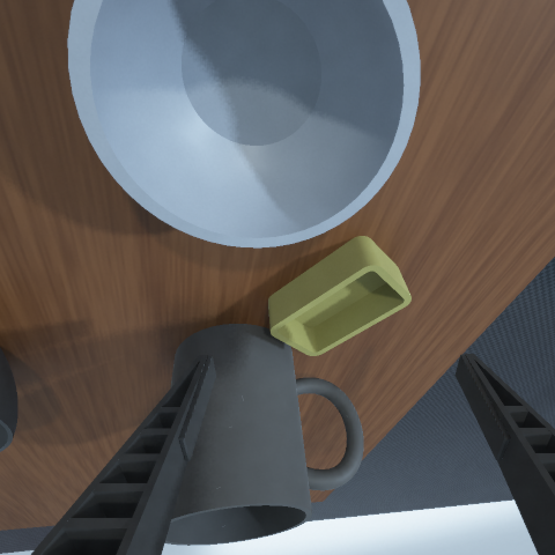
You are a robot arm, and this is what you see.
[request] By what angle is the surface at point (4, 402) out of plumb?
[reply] 13 deg
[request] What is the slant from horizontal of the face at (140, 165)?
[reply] 84 deg
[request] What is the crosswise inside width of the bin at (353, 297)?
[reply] 3.3 cm
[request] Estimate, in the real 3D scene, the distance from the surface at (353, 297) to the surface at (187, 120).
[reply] 12.3 cm
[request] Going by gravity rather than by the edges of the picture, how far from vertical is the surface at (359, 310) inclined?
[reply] 0 deg
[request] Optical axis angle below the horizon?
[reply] 45 deg
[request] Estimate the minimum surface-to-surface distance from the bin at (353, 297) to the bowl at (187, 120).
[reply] 4.2 cm
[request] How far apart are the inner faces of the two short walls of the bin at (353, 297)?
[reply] 6.1 cm
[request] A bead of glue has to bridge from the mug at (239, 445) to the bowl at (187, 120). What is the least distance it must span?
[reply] 8.9 cm
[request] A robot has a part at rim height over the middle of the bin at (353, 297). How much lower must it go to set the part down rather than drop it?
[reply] 1.7 cm
